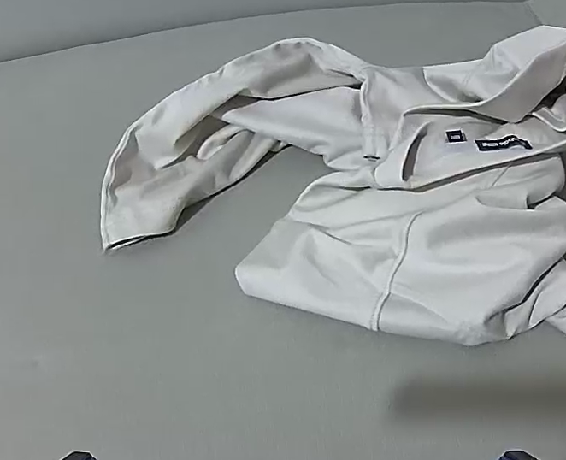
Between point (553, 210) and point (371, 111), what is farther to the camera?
point (371, 111)

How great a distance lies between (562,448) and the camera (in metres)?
0.33

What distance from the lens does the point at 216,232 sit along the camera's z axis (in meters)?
0.48

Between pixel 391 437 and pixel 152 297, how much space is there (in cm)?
19.6

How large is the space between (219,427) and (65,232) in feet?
0.74

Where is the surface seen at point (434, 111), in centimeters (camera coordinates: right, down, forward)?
(12.2, -9.7, 49.5)

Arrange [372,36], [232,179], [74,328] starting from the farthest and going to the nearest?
[372,36]
[232,179]
[74,328]

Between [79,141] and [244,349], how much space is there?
28.9 cm

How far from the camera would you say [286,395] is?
378 millimetres

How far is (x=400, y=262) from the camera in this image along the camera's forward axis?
1.386 ft

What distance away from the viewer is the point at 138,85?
2.043 feet

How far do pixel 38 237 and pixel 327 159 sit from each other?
0.25 metres

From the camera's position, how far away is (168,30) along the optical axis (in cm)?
69.9

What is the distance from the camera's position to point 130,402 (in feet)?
1.27

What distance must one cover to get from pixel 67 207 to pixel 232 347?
0.695 ft

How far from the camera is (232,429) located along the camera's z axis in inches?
14.43

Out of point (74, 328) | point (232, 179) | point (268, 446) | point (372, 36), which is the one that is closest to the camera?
point (268, 446)

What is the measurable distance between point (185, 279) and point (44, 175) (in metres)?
0.20

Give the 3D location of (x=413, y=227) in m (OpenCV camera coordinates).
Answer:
(0.089, -0.002, 0.428)

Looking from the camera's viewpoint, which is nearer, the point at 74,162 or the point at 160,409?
the point at 160,409

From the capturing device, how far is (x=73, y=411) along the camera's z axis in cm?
38.5

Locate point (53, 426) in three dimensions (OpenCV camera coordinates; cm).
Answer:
(-15.0, 12.5, 37.7)

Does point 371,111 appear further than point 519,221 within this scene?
Yes
